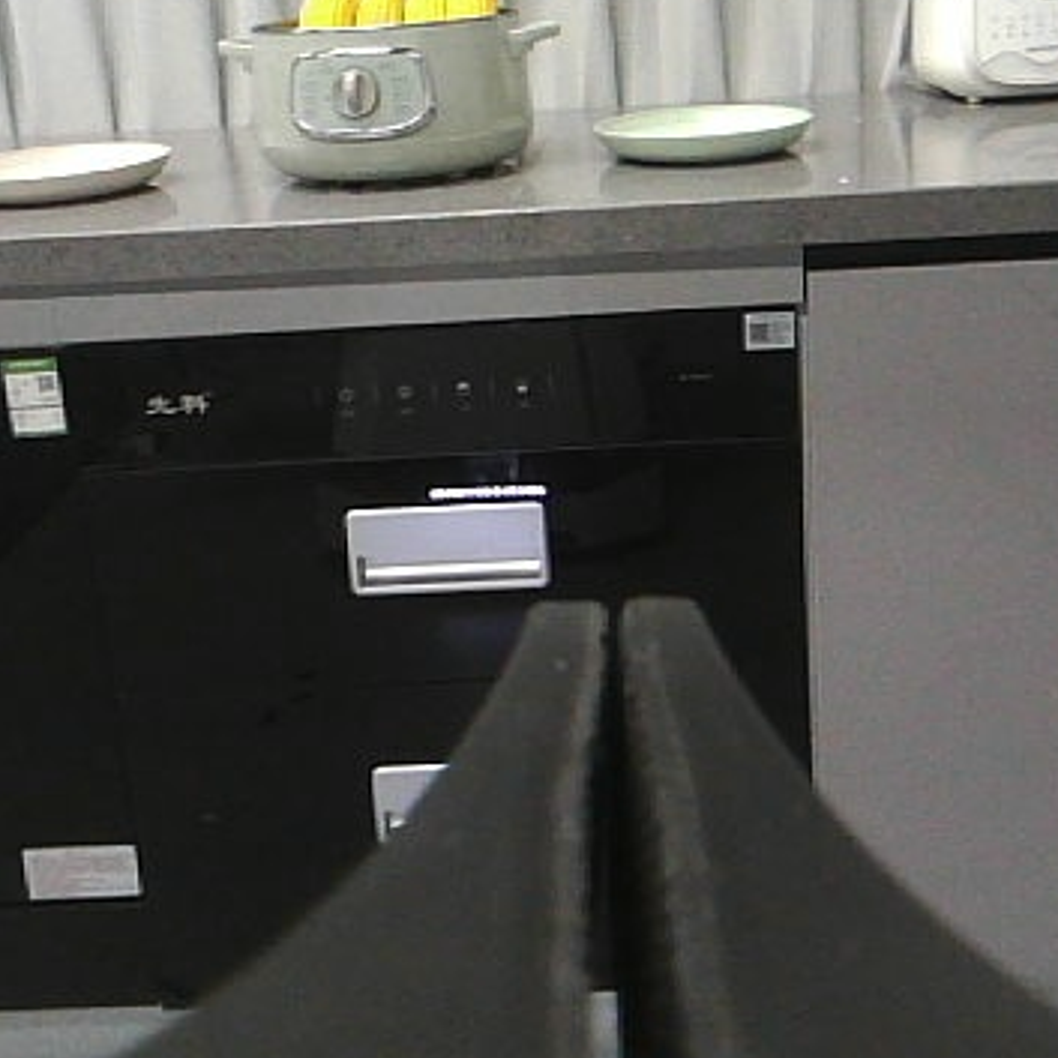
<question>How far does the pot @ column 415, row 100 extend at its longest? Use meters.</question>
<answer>0.23m.</answer>
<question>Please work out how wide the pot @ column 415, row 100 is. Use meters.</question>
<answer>0.12m.</answer>
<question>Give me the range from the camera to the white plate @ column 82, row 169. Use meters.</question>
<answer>1.39m.</answer>
